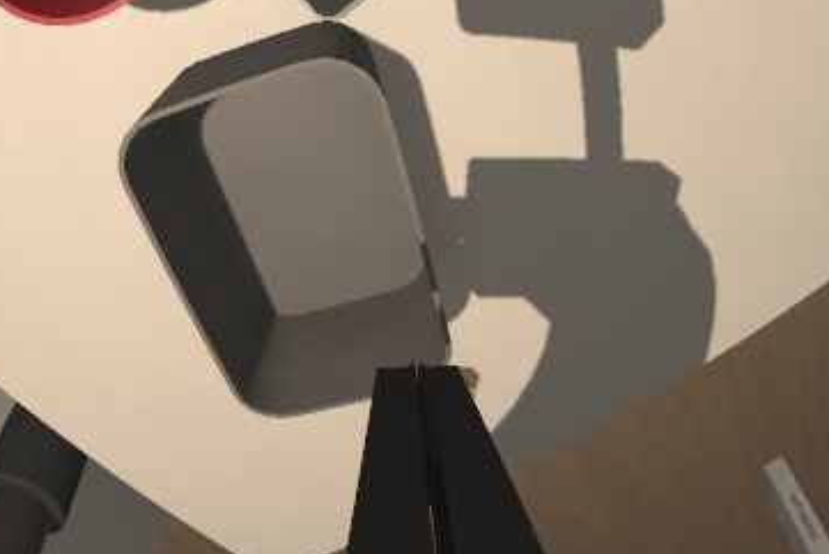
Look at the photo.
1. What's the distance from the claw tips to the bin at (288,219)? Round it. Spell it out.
twenty-three centimetres
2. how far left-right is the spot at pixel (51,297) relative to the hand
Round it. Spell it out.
left: twenty centimetres
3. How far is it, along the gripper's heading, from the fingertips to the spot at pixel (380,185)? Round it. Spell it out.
twenty-two centimetres
